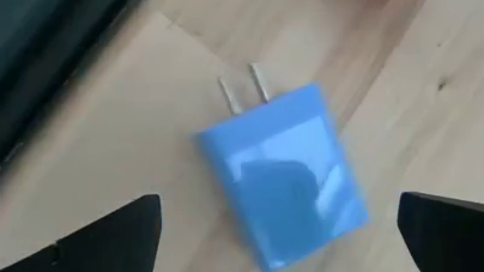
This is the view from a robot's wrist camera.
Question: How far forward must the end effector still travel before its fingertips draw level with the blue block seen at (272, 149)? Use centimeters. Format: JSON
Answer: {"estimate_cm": 3.3}

